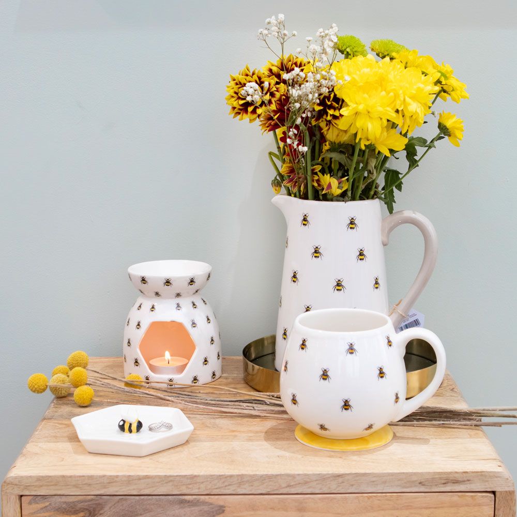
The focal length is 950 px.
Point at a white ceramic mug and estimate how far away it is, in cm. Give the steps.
Pixel: (350, 372)
Edges: (280, 378), (444, 363)
Span in pixels = √((444 − 280)² + (378 − 363)²) = 165 px
Physical span ≈ 13.4 cm
Distance = focal length × physical span ÷ span in pixels = 950 × 13.4 ÷ 165 = 77.2 cm
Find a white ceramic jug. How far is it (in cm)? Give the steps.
Pixel: (341, 260)
Edges: (283, 280), (433, 227)
Span in pixels = √((433 − 283)² + (280 − 227)²) = 159 px
Physical span ≈ 14.9 cm
Distance = focal length × physical span ÷ span in pixels = 950 × 14.9 ÷ 159 = 89.0 cm
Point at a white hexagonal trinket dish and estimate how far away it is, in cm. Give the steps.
Pixel: (135, 443)
Edges: (76, 431), (193, 428)
Span in pixels = √((193 − 76)² + (431 − 428)²) = 117 px
Physical span ≈ 9.8 cm
Distance = focal length × physical span ÷ span in pixels = 950 × 9.8 ÷ 117 = 79.6 cm
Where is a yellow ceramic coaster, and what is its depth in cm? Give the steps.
Pixel: (345, 444)
Edges: (296, 439), (390, 440)
Span in pixels = √((390 − 296)² + (440 − 439)²) = 94 px
Physical span ≈ 7.9 cm
Distance = focal length × physical span ÷ span in pixels = 950 × 7.9 ÷ 94 = 79.8 cm
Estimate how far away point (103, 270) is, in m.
1.044
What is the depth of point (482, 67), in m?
1.007
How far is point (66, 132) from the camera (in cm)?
101.5
